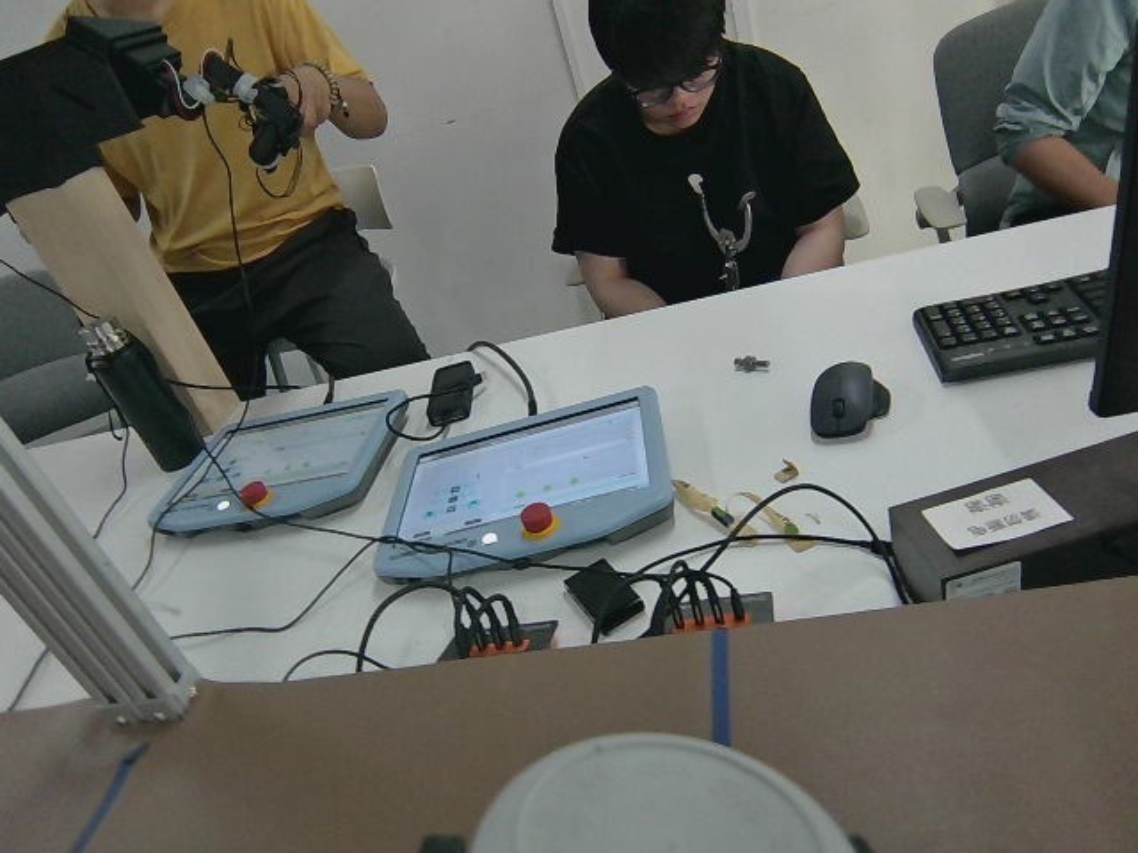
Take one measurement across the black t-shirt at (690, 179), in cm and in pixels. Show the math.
Real span ~ 50.0 cm
Edge pixels: (557, 218), (834, 137)
Apparent span = sqrt((834 - 557)**2 + (218 - 137)**2) = 289 px
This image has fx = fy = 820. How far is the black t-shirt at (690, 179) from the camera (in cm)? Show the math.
Distance from the camera = focal length * real span / apparent span = 820 * 50.0 / 289 = 141.9 cm
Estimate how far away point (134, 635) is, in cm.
53.7
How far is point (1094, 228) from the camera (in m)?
0.970
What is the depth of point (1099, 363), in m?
0.494
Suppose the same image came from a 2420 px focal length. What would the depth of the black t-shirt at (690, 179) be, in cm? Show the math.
Distance from the camera = focal length * real span / apparent span = 2420 * 50.0 / 289 = 418.7 cm
